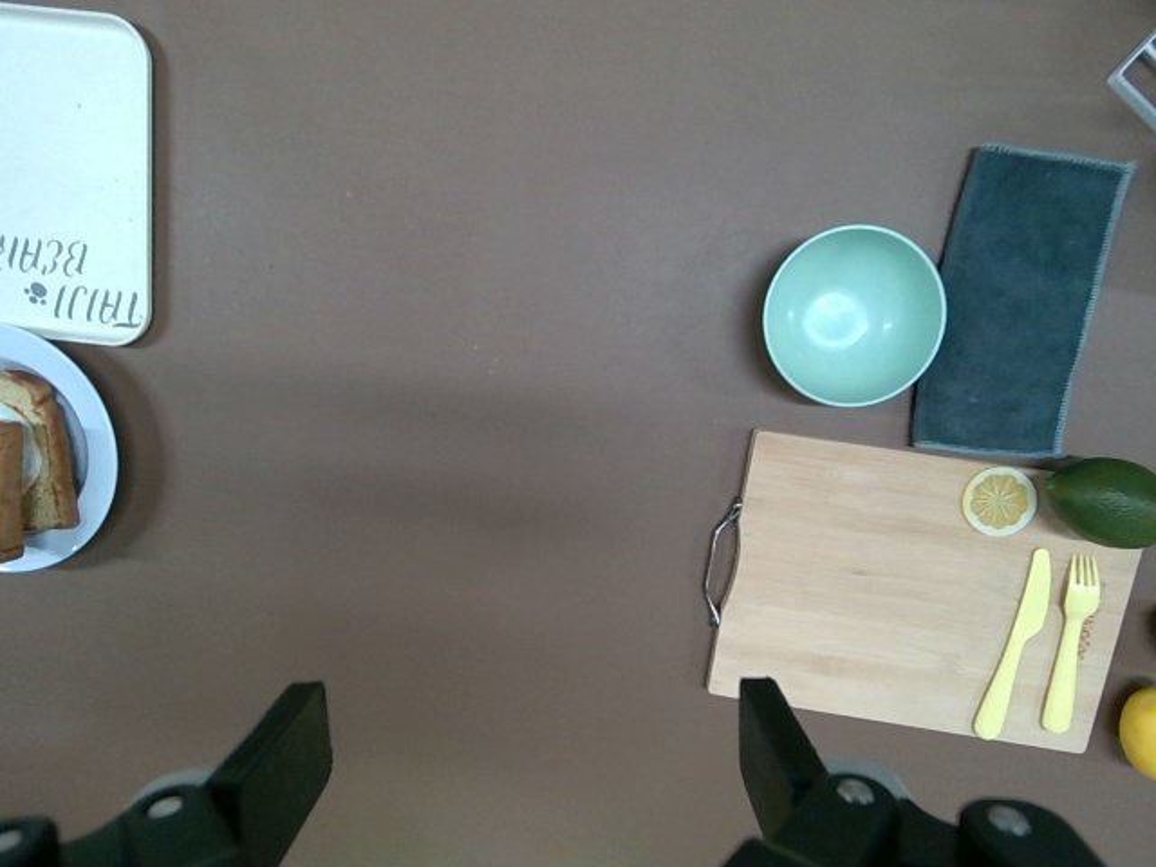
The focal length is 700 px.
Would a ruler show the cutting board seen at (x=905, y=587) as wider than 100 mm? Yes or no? Yes.
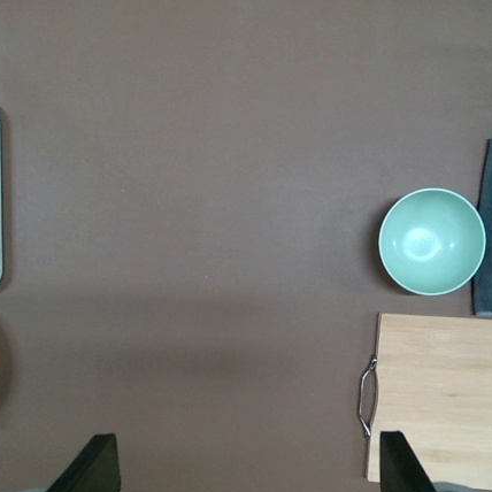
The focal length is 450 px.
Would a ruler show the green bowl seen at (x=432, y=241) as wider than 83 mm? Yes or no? Yes.
